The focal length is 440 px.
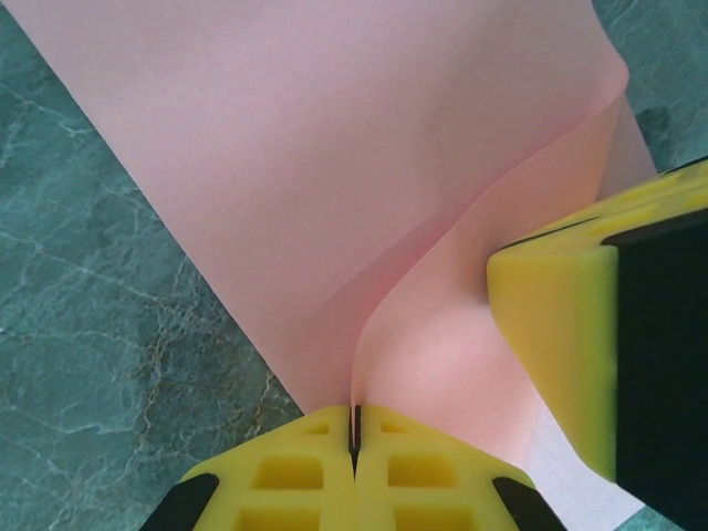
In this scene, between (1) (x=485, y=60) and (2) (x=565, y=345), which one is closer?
(2) (x=565, y=345)

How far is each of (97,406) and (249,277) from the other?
39mm

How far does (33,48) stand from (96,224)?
0.100 feet

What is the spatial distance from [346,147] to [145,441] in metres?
0.071

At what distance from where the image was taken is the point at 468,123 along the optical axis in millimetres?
87

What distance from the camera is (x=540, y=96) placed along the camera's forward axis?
8.9 cm

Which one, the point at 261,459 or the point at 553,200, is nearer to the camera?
the point at 261,459

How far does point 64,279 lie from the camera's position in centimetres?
8.0

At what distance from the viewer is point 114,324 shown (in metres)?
0.082

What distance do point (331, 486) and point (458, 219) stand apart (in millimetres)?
56

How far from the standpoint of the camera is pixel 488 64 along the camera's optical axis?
86 mm

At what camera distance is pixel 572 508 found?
10.9 cm

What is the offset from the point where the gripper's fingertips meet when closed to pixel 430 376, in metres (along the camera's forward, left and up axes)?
(0.001, -0.017, 0.011)

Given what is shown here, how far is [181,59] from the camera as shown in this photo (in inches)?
3.02

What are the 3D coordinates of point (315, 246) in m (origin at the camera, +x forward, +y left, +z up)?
(0.086, 0.006, 0.004)

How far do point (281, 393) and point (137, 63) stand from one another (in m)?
0.068

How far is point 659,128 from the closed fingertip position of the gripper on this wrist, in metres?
0.094

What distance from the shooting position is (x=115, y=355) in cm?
8.4

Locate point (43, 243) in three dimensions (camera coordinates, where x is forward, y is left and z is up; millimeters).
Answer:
(78, 55, 4)

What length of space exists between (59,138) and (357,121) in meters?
0.053

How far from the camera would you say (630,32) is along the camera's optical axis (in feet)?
0.295

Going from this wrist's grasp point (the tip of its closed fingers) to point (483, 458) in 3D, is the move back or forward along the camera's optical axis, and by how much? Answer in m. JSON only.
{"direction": "back", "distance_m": 0.026}

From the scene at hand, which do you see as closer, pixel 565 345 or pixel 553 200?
pixel 565 345

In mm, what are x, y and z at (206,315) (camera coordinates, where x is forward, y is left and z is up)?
(85, 28, -10)

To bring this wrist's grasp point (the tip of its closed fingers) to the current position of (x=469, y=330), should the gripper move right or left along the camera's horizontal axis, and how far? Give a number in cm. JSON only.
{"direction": "right", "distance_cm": 2.5}
